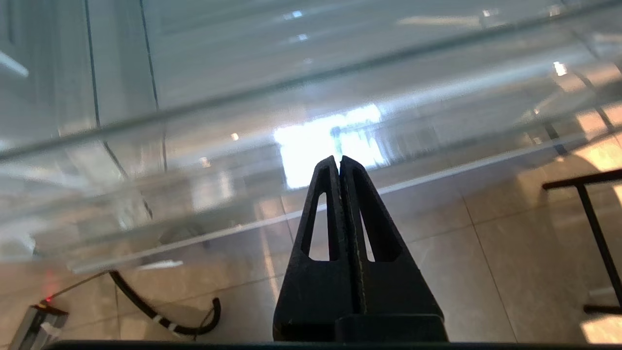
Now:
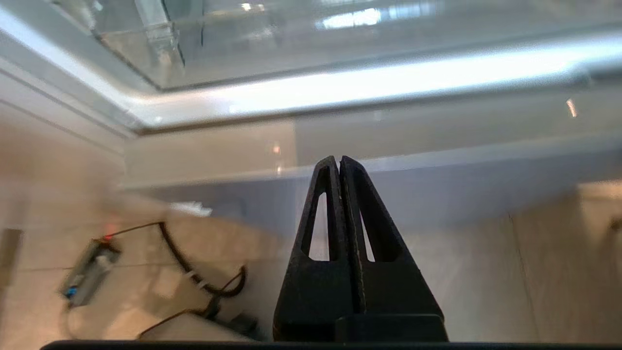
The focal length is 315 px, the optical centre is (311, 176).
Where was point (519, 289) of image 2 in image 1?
[480, 263]
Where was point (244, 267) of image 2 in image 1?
[216, 299]
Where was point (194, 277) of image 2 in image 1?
[162, 321]
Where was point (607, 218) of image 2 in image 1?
[539, 183]
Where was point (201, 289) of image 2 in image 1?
[172, 333]
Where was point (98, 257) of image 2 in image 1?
[41, 325]
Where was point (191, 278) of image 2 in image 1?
[159, 324]
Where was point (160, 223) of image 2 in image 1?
[111, 271]
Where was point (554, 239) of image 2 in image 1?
[501, 211]
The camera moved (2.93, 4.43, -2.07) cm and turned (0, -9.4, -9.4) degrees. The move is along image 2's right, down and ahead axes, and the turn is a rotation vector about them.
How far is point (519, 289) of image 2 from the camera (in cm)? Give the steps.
Same point in image 1: (480, 263)
Lens distortion: small
Corrected for the turn = (480, 263) rotated by (0, 9.4, 9.4) degrees = (534, 306)
Parallax in y = 306 − 289 = 17 px
Pixels from centre = 306 − 176 = 130 px
Depth = (focal length × move down − pixels from centre × move ahead) / parallax = (315 × 4.43 − 130 × (-2.07)) / 17 = (1395.45 − (-269.1)) / 17 = 1664.55 / 17 = 97.9 cm
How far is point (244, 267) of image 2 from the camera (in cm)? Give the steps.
Same point in image 1: (216, 299)
Lens distortion: small
Corrected for the turn = (216, 299) rotated by (0, 9.4, 9.4) degrees = (252, 282)
Parallax in y = 282 − 267 = 15 px
Pixels from centre = 282 − 176 = 106 px
Depth = (focal length × move down − pixels from centre × move ahead) / parallax = (315 × 4.43 − 106 × (-2.07)) / 15 = (1395.45 − (-219.42)) / 15 = 1614.87 / 15 = 107.7 cm
